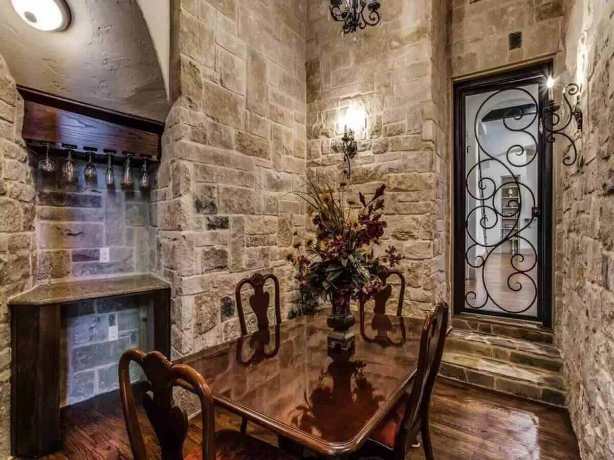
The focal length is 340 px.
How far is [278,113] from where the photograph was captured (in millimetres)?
3119

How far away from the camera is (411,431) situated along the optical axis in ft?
4.46

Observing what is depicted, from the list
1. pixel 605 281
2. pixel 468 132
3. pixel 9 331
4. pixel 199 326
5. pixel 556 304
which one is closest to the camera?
pixel 605 281

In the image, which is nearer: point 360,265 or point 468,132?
point 360,265

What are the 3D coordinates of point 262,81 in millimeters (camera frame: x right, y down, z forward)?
(-386, -1287, 2906)

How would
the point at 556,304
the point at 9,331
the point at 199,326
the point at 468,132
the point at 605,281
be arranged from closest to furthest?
the point at 605,281
the point at 9,331
the point at 199,326
the point at 556,304
the point at 468,132

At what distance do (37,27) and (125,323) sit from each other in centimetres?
195

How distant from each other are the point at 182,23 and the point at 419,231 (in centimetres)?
236

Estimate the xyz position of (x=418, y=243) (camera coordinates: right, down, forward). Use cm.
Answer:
(96, 12, 291)

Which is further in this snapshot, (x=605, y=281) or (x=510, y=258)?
(x=510, y=258)

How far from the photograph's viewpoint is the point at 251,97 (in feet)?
9.19

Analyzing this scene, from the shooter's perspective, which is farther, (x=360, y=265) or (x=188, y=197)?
(x=188, y=197)

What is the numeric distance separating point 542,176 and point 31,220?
3996mm

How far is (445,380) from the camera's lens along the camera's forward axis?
9.23 ft

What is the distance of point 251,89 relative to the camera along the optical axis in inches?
110

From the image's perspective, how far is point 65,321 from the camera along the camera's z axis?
2.30 meters

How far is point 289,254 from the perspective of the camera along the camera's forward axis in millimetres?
1672

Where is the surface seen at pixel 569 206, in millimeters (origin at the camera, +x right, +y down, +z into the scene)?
(1840, -167, 2359)

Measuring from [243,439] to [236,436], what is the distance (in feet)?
0.14

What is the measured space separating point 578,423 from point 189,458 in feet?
6.96

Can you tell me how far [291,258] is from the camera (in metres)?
1.68

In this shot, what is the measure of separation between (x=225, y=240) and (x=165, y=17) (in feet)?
5.08

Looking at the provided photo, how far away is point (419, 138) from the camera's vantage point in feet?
9.48
